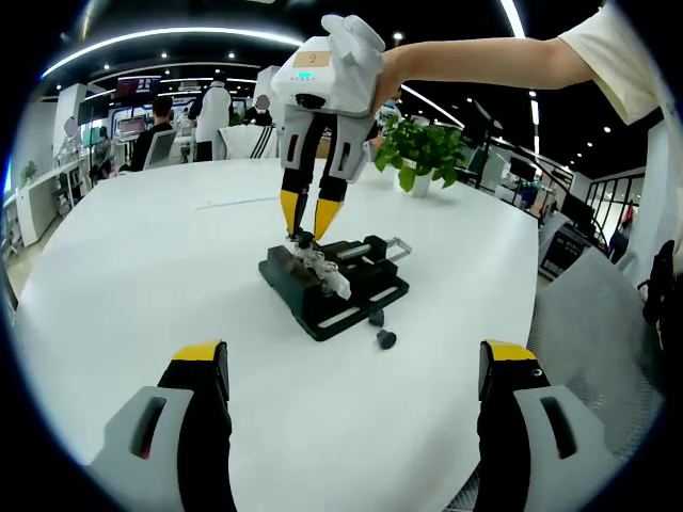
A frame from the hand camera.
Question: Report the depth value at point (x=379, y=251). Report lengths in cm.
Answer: 29.5 cm

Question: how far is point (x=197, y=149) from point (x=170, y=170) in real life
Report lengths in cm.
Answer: 121.3 cm

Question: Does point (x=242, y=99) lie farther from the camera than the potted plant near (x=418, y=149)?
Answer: yes

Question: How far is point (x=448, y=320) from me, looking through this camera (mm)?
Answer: 249 mm

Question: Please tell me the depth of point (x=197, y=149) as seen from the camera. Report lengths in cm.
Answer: 155.6 cm

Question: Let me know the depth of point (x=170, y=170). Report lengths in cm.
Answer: 67.6 cm

